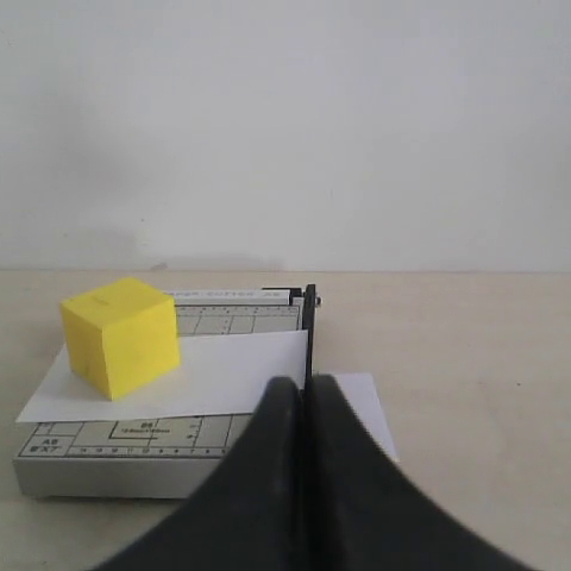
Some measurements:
the cube-the paper at pixel (357, 386) closer to camera: cube
the cube real width (inches): 3.3
